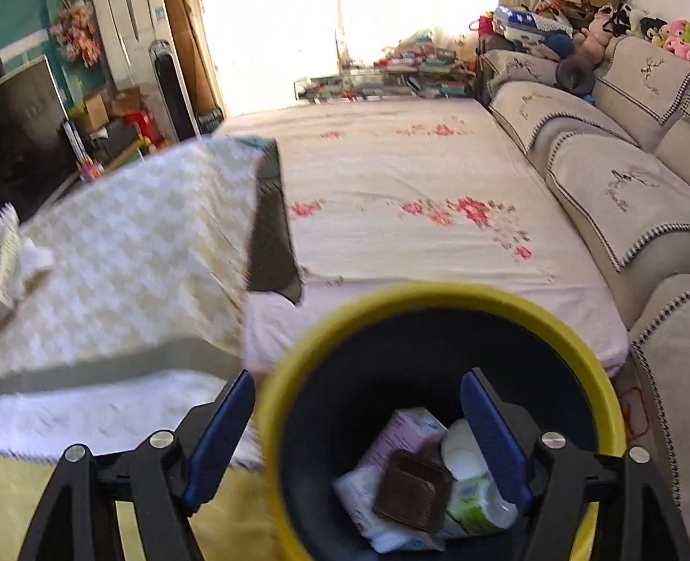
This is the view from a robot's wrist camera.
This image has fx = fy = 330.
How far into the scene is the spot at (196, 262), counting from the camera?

20.0 cm

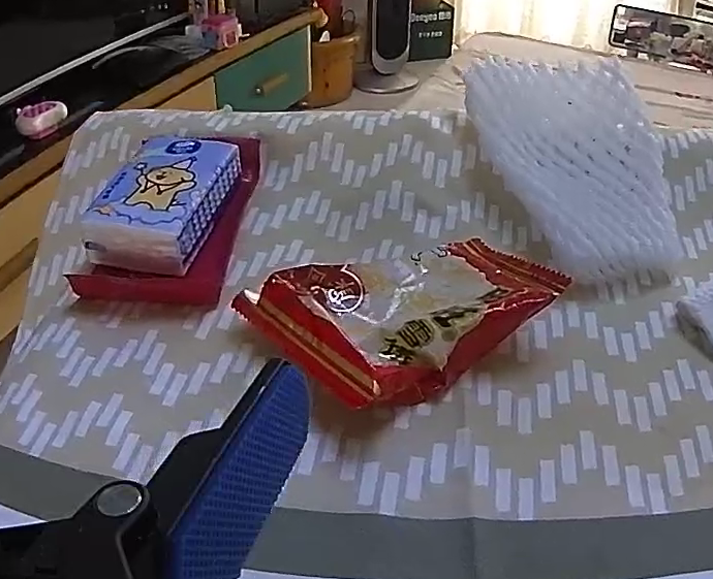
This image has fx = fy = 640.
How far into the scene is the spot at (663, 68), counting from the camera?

200.1 cm

